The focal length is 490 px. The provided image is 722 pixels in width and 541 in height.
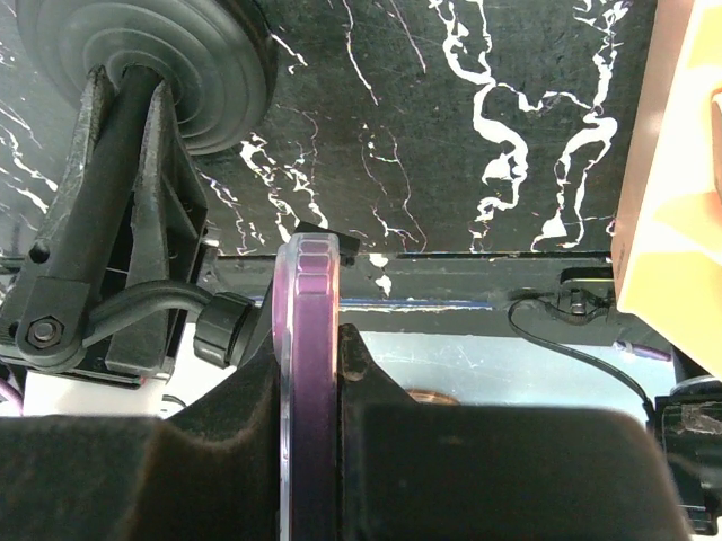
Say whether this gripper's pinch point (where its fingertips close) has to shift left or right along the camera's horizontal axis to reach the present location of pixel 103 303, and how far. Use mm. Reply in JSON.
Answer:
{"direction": "left", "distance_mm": 76}

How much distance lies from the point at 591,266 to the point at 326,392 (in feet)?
0.939

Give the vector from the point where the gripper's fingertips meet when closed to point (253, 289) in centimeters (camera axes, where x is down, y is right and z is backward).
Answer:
(-0.2, -8.4, -29.0)

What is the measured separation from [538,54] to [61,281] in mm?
202

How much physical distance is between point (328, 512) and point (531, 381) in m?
0.469

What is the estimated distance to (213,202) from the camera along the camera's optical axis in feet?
1.093

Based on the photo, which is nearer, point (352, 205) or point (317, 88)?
point (317, 88)

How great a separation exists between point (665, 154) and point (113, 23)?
0.226 meters

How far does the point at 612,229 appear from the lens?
293mm

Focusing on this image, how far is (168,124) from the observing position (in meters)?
0.204

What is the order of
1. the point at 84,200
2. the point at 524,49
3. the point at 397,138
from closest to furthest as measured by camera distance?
the point at 84,200 → the point at 524,49 → the point at 397,138

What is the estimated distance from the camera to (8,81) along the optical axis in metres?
0.266

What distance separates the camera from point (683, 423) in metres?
0.270

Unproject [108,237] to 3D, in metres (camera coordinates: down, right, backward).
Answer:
(-0.012, -0.088, -0.167)

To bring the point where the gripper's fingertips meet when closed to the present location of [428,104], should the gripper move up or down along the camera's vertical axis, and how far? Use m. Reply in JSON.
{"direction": "up", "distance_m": 0.099}

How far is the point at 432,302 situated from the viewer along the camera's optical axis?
1.325 ft

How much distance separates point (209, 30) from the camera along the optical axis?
20.1 cm

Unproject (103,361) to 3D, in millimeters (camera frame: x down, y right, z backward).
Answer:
(40, -112, -207)

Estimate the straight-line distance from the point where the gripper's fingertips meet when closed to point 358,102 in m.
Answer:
0.140

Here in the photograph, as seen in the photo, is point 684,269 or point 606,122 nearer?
point 606,122

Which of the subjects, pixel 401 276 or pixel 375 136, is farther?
pixel 401 276

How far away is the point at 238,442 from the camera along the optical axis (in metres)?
0.061

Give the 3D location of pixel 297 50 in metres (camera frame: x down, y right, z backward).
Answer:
(-0.100, -0.029, -0.222)

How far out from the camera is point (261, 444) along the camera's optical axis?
75mm

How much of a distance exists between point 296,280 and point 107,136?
5.50 inches

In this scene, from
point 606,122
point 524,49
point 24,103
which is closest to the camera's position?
point 524,49

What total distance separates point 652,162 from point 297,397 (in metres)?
0.173
